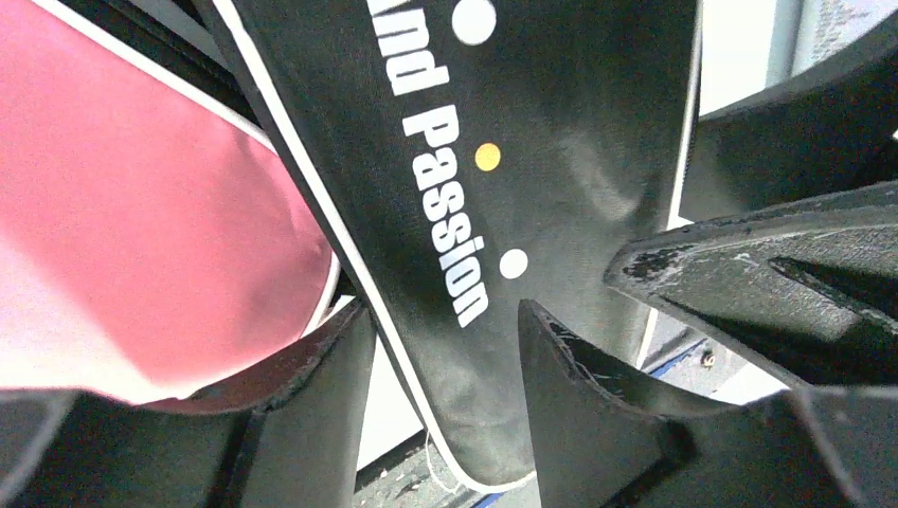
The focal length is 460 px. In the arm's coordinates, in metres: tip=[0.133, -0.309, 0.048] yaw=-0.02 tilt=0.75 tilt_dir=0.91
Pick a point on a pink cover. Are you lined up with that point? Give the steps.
Pink cover: at (166, 251)
Spot straight below the gripper: (444, 309)
Offset right in the picture ≈ -0.075 m
Offset up in the picture ≈ 0.030 m
Picture right, in the arm's axes = (cos(yaw), sin(yaw)) = (cos(-0.02), sin(-0.02)) = (1.000, -0.020)
Picture up, in the arm's axes = (-sin(yaw), cos(yaw)) = (0.020, 1.000)
Move = offset right · picture right + offset up · picture up = -0.075 · (1.000, -0.020) + 0.030 · (0.020, 1.000) = (-0.074, 0.032) m
New position = tip + move = (0.133, -0.309) + (-0.074, 0.032) = (0.059, -0.277) m
Length of the move = √((-0.074)² + 0.032²) = 0.081 m
Lined up (within 0.02 m)? 0.081 ≥ 0.02, so no
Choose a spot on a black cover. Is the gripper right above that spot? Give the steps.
Black cover: at (569, 89)
Spot straight below the gripper: (444, 309)
Offset right in the picture ≈ 0.044 m
Offset up in the picture ≈ 0.069 m
Picture right, in the arm's axes = (cos(yaw), sin(yaw)) = (cos(-0.02), sin(-0.02)) = (1.000, -0.020)
Picture up, in the arm's axes = (-sin(yaw), cos(yaw)) = (0.020, 1.000)
Move = offset right · picture right + offset up · picture up = 0.044 · (1.000, -0.020) + 0.069 · (0.020, 1.000) = (0.045, 0.068) m
New position = tip + move = (0.133, -0.309) + (0.045, 0.068) = (0.178, -0.241) m
Length of the move = √(0.045² + 0.068²) = 0.082 m
Lined up (within 0.02 m)? 0.082 ≥ 0.02, so no
